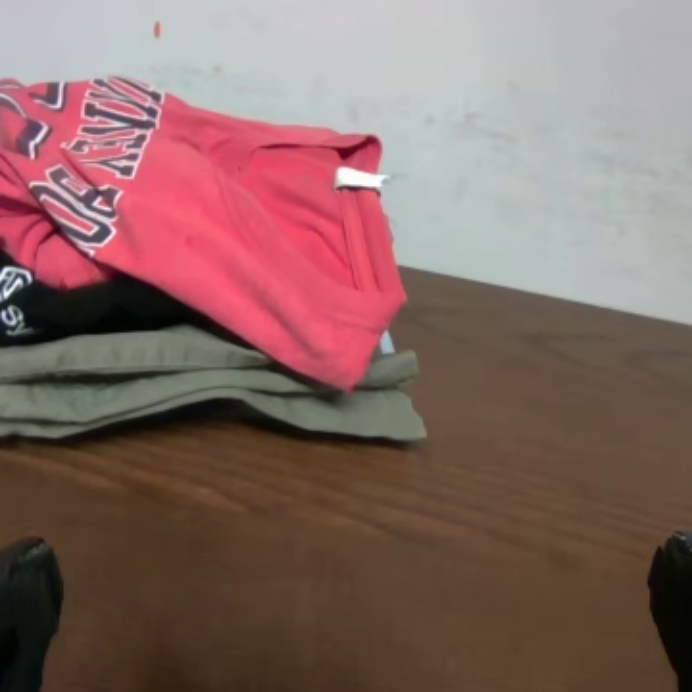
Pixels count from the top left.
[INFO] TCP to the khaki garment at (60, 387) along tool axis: 19.7 cm
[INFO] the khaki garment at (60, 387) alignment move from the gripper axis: 14.8 cm to the left and 8.2 cm down
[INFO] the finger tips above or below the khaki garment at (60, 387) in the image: below
